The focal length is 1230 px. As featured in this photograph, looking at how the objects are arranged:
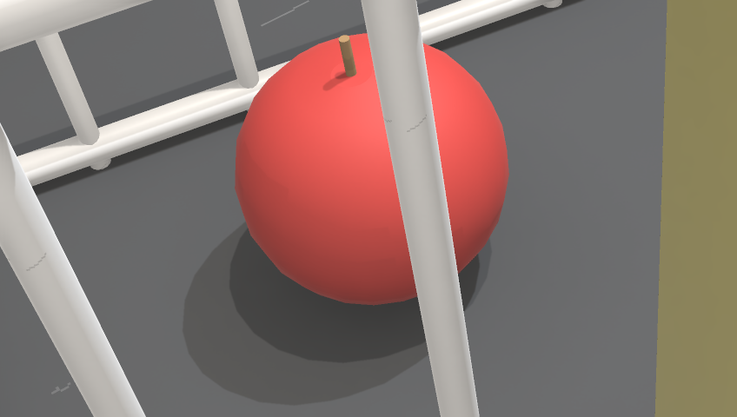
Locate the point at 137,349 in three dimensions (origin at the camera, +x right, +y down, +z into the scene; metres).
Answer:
(-0.059, 0.036, 0.317)

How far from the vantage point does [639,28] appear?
37.5 centimetres

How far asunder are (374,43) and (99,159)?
23.0cm

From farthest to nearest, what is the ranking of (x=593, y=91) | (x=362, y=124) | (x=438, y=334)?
(x=593, y=91)
(x=362, y=124)
(x=438, y=334)

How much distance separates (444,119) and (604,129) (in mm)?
84

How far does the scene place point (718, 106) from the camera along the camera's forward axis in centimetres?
14.4

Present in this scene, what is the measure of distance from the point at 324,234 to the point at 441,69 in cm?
4.8

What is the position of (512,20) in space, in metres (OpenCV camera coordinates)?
(0.045, -0.059, 0.386)

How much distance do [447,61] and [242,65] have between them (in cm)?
8.7

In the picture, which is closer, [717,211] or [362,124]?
[717,211]

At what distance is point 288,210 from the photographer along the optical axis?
0.916 feet

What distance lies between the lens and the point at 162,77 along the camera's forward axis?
1.289 ft

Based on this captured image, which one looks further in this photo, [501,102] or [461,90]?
[501,102]

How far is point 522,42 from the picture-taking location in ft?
1.241

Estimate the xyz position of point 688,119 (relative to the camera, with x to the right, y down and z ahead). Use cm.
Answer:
(4.0, -1.1, 15.5)

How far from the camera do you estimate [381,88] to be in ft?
0.499

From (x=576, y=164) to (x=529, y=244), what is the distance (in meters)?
0.032

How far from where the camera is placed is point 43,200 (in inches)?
14.24

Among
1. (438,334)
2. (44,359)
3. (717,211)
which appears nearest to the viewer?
(717,211)

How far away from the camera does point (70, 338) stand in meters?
0.159

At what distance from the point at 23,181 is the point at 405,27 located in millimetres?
48

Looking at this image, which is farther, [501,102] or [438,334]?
[501,102]

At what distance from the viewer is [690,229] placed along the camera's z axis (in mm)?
167
